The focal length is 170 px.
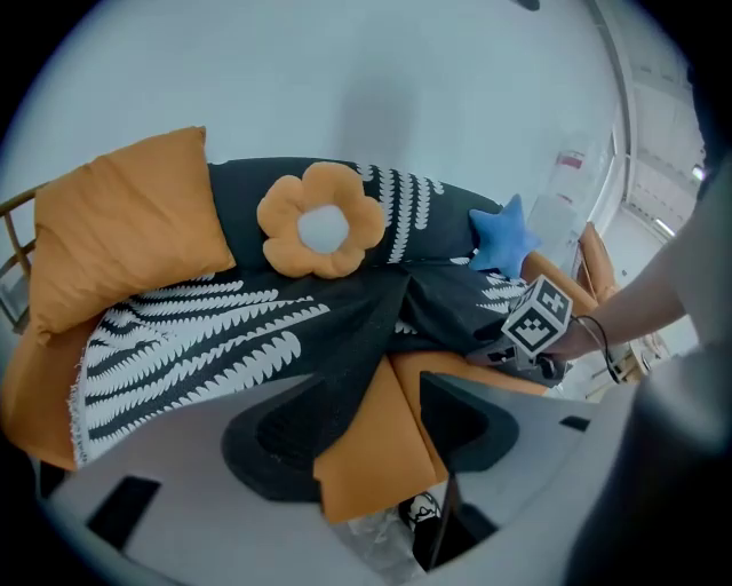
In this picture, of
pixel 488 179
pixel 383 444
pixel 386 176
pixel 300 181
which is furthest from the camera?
pixel 488 179

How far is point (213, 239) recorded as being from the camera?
304 mm

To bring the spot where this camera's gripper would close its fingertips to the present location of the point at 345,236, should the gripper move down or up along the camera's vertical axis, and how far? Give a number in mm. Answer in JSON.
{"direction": "up", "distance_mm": 196}

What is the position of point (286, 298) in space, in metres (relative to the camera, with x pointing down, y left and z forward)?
(0.013, 0.176, 0.349)

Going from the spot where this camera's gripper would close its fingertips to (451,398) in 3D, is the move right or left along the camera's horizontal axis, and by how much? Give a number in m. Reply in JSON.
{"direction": "right", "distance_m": 0.026}

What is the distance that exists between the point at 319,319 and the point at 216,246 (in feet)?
0.998

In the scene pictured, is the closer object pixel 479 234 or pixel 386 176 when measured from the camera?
pixel 386 176

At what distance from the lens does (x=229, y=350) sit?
0.213 m

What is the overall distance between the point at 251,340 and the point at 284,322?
0.061 meters

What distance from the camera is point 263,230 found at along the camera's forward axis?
14.16 inches

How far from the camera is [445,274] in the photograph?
57.9 centimetres

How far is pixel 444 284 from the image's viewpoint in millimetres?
522

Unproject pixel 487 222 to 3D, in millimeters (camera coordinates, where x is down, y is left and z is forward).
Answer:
(-270, -461, 563)

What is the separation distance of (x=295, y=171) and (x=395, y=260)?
1.332ft

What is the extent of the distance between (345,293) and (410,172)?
0.471 m

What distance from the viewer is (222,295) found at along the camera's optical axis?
0.329m

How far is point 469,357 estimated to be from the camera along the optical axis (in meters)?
0.309

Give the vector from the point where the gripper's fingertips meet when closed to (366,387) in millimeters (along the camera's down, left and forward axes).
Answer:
(96, 11, 140)

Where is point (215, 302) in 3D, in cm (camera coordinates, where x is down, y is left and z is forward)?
(2.3, 33.6, 30.5)

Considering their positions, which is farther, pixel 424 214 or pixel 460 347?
pixel 424 214

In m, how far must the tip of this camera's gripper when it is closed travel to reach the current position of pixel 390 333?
0.185

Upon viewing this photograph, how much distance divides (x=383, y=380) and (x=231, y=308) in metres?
0.332

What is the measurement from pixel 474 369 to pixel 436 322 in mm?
127

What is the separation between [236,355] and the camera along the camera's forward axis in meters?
0.211

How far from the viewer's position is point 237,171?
309 millimetres

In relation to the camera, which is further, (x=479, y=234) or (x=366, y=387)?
(x=479, y=234)

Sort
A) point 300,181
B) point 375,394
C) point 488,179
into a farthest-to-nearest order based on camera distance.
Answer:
point 488,179
point 300,181
point 375,394
